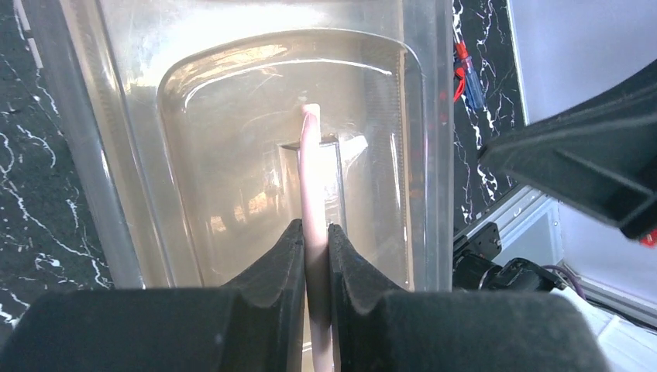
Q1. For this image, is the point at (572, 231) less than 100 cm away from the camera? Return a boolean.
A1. True

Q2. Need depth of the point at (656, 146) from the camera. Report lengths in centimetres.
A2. 16.1

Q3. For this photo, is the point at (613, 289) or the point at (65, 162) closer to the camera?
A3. point at (65, 162)

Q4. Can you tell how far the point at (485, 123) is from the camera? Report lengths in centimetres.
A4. 53.5

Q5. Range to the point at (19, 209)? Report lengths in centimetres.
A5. 28.2

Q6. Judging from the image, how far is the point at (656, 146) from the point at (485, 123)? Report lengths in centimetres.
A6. 39.6

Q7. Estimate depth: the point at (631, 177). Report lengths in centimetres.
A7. 16.8

